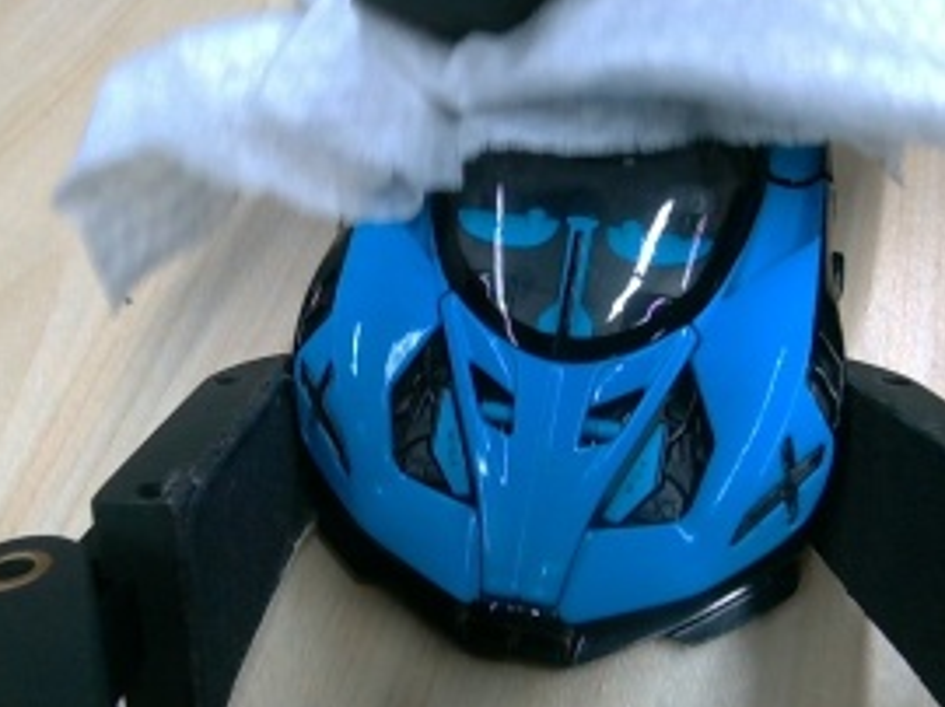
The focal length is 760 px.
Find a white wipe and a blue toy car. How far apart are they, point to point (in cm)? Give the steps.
White wipe: at (866, 40), depth ≈ 8.0 cm
Blue toy car: at (568, 362), depth ≈ 8.3 cm
Gap in the image plane ≈ 4.6 cm
Depth gap = 8.3 - 8.0 = 0.3 cm
Straight-line distance = sqrt(gap in the image plane^2 + depth gap^2) = sqrt(4.6^2 + 0.3^2) = 4.6 cm
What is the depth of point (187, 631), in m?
0.062
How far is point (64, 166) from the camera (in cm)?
14.4
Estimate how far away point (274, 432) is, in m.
0.081
